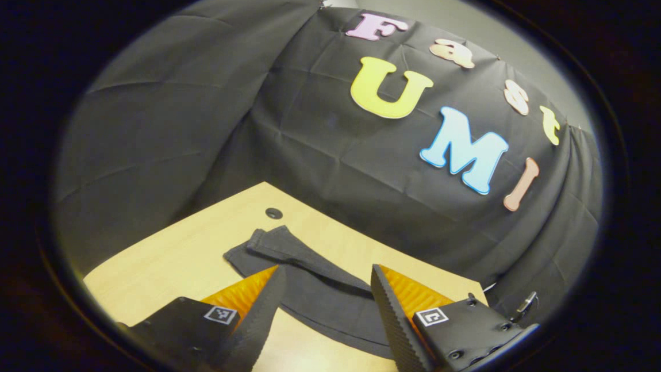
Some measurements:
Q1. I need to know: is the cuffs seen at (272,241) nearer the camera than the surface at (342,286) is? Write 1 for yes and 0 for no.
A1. 0

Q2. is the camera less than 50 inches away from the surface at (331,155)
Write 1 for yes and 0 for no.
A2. 1

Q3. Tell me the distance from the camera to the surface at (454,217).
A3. 30.4 inches

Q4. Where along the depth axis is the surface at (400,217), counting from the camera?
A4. 33.5 inches

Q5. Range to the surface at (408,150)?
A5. 30.0 inches

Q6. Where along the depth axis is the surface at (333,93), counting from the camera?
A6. 32.2 inches

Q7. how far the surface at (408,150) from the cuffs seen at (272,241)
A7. 27.1 inches

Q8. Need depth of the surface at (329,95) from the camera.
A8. 32.6 inches

